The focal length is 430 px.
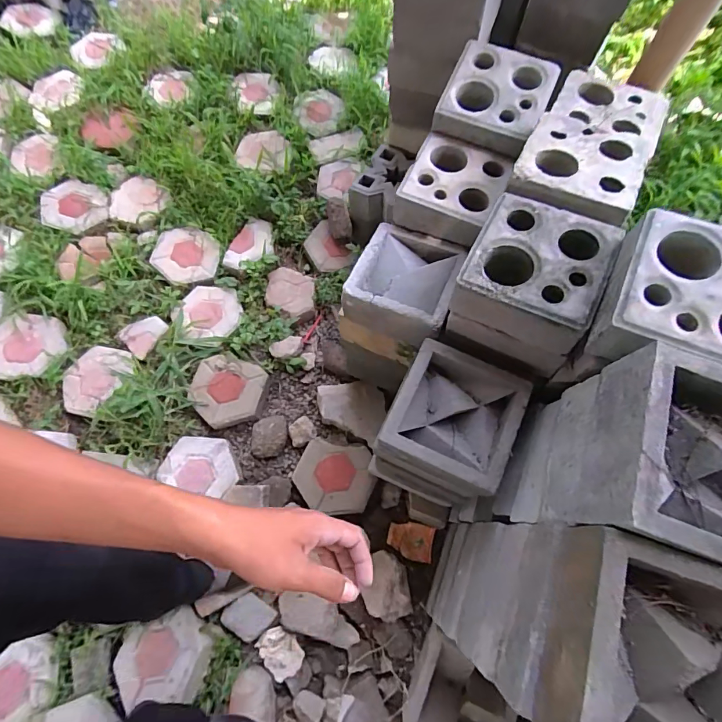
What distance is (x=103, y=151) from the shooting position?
56.63 inches

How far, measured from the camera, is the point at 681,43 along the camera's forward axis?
2.961 ft

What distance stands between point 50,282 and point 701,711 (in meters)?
1.593

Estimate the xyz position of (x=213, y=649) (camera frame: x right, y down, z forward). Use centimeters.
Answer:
(-33.1, 64.5, 95.3)

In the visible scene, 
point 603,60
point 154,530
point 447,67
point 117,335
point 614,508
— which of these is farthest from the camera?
point 603,60

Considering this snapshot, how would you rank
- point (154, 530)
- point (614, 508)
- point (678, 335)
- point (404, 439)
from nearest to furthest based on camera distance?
point (154, 530) < point (614, 508) < point (678, 335) < point (404, 439)

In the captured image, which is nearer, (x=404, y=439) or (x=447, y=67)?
(x=404, y=439)

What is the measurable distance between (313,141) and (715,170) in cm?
119.0

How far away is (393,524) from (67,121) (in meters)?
1.677

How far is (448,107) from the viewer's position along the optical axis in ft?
2.843

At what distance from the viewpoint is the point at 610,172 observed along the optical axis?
71.9cm

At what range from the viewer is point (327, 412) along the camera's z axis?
3.738 ft

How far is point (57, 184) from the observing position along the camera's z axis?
1376 mm

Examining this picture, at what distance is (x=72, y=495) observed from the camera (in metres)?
0.297

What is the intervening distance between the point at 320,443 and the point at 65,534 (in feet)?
2.691

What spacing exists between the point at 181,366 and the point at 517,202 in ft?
3.133

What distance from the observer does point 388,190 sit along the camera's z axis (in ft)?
3.921

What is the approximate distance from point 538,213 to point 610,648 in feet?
1.949

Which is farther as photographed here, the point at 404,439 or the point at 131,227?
the point at 131,227

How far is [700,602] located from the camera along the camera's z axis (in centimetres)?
40.9

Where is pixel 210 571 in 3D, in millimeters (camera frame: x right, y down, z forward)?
(-341, 476, 964)

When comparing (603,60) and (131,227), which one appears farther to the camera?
(603,60)

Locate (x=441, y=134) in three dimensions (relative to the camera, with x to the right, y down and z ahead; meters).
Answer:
(0.170, -0.478, 0.901)
